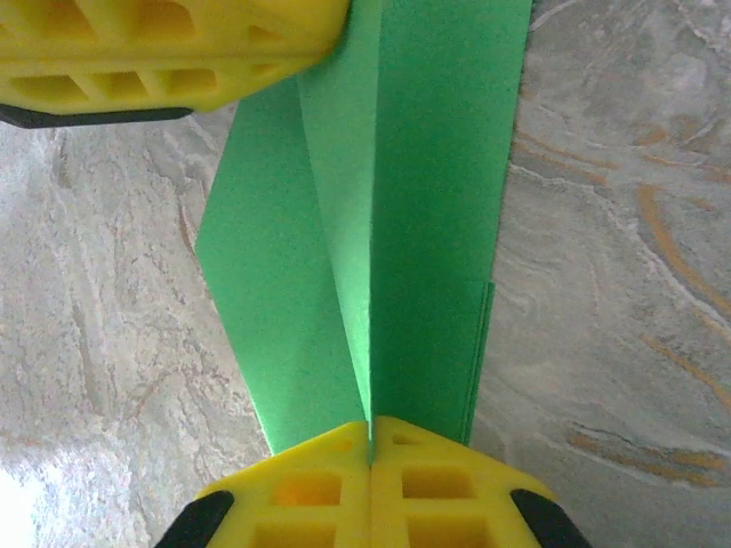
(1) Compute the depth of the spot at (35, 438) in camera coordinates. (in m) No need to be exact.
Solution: 0.16
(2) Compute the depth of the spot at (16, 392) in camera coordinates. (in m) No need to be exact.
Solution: 0.17
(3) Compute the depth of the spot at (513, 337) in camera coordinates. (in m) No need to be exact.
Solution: 0.09
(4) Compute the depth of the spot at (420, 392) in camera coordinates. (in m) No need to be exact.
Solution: 0.09
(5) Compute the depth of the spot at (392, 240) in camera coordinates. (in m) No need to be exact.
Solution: 0.10
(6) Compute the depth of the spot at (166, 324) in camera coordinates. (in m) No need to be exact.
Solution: 0.14
